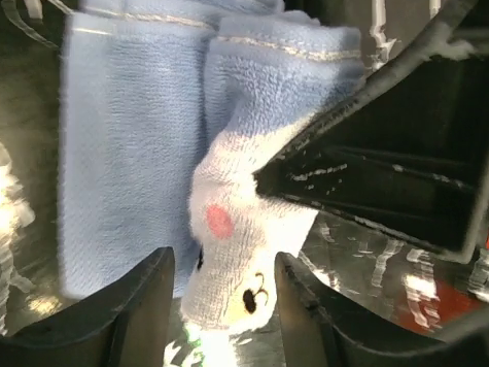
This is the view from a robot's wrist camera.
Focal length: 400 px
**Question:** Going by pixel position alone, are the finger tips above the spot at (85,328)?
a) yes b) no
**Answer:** a) yes

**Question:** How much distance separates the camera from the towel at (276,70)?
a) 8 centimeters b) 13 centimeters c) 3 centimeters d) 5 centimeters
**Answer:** b) 13 centimeters

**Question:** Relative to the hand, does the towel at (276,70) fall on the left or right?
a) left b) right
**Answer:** b) right

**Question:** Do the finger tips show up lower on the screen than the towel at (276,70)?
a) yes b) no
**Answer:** a) yes

